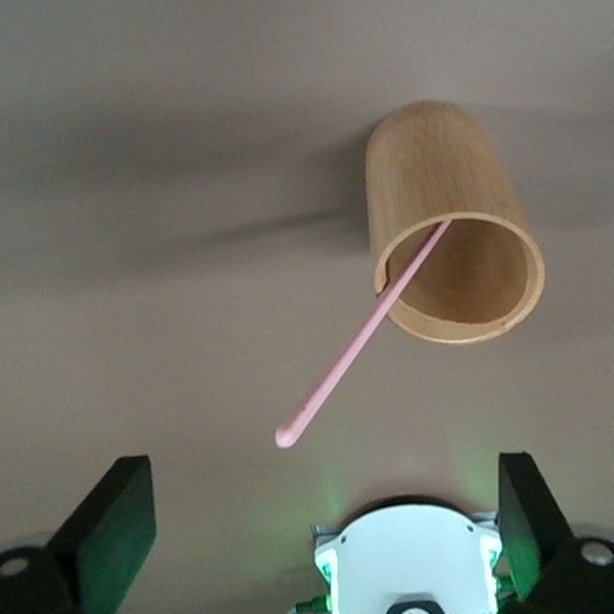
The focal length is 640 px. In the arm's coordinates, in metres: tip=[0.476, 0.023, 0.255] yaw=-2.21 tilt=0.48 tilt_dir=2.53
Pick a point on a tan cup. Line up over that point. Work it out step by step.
Tan cup: at (434, 167)
Going straight down, the gripper lands at: (338, 91)
Error right in the image ≈ 0.048 m
Error up in the image ≈ -0.009 m
Image right, in the arm's axes = (cos(yaw), sin(yaw)) = (cos(-2.21), sin(-2.21)) = (-0.597, -0.803)
Image up, in the arm's axes = (-sin(yaw), cos(yaw)) = (0.803, -0.597)
Move = error right × image right + error up × image up = 0.048 × (-0.597, -0.803) + (-0.009) × (0.803, -0.597) = (-0.036, -0.033) m
New position = tip + move = (0.476, 0.023) + (-0.036, -0.033) = (0.440, -0.010) m
Length of the move = √((-0.036)² + (-0.033)²) = 0.049 m
Lined up already (within 0.02 m)? 0.049 ≥ 0.02, so no
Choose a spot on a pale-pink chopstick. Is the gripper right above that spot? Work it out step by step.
Pale-pink chopstick: at (287, 436)
Going straight down, the gripper lands at: (338, 91)
Error right in the image ≈ -0.019 m
Error up in the image ≈ -0.058 m
Image right, in the arm's axes = (cos(yaw), sin(yaw)) = (cos(-2.21), sin(-2.21)) = (-0.597, -0.803)
Image up, in the arm's axes = (-sin(yaw), cos(yaw)) = (0.803, -0.597)
Move = error right × image right + error up × image up = -0.019 × (-0.597, -0.803) + (-0.058) × (0.803, -0.597) = (-0.035, 0.050) m
New position = tip + move = (0.476, 0.023) + (-0.035, 0.050) = (0.441, 0.073) m
Length of the move = √((-0.035)² + 0.050²) = 0.061 m
Lined up (within 0.02 m)? 0.061 ≥ 0.02, so no
